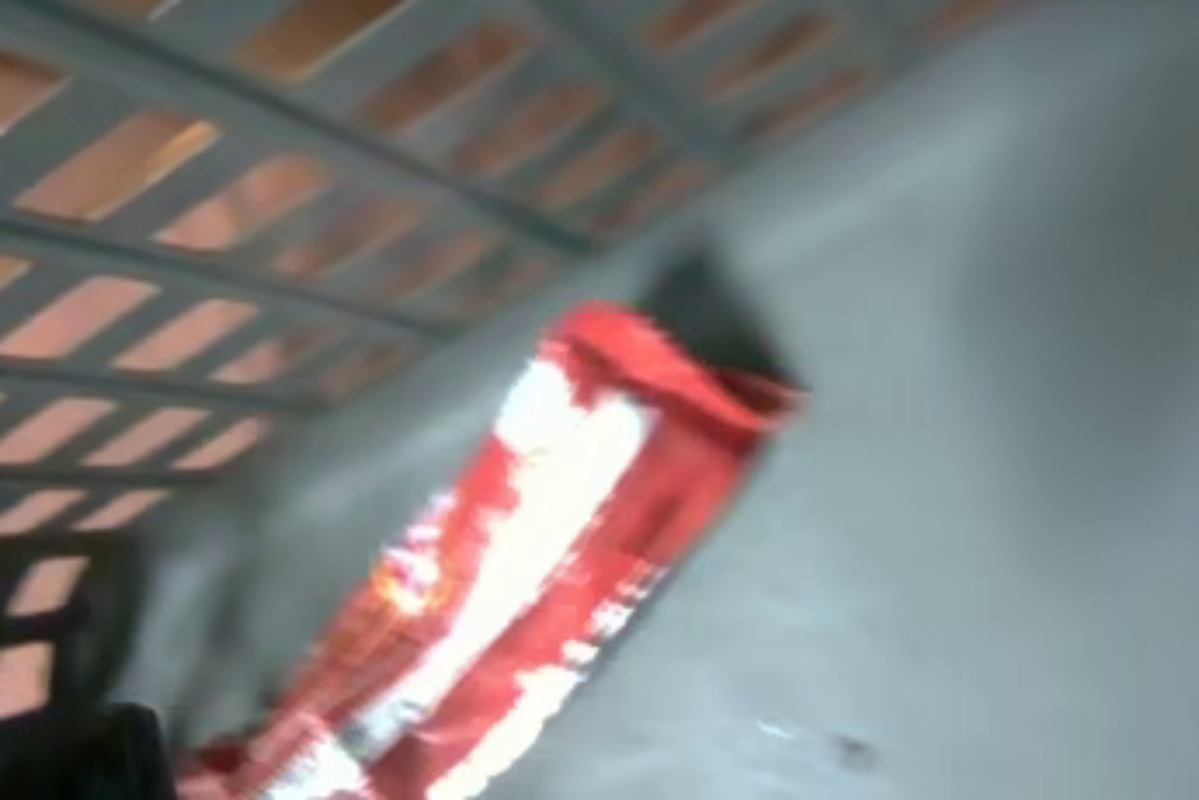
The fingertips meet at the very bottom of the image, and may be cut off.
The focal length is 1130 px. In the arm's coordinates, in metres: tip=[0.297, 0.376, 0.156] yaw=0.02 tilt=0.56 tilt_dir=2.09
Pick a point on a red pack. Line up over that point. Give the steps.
Red pack: pixel (460, 648)
Going straight down, the gripper lands at: (899, 561)
Error right in the image ≈ -0.086 m
Error up in the image ≈ -0.019 m
Image right, in the arm's axes = (cos(yaw), sin(yaw)) = (cos(0.02), sin(0.02)) = (1.000, 0.020)
Image up, in the arm's axes = (-sin(yaw), cos(yaw)) = (-0.020, 1.000)
Move = error right * image right + error up * image up = -0.086 * (1.000, 0.020) + (-0.019) * (-0.020, 1.000) = (-0.086, -0.021) m
New position = tip + move = (0.297, 0.376) + (-0.086, -0.021) = (0.211, 0.355) m
Distance to move = sqrt((-0.086)^2 + (-0.021)^2) = 0.089 m
Already lined up (within 0.02 m)? 0.089 >= 0.02, so no
